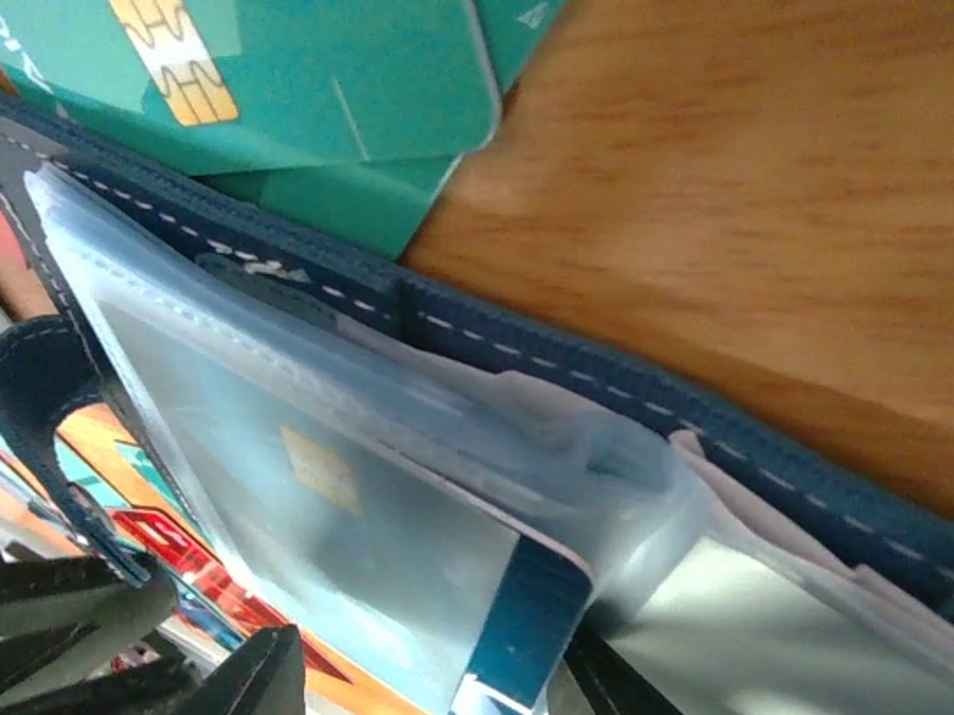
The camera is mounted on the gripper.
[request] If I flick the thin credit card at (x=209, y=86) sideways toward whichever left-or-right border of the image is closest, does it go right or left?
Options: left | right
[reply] left
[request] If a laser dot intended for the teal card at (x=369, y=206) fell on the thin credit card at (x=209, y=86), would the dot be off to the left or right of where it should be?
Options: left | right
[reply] left
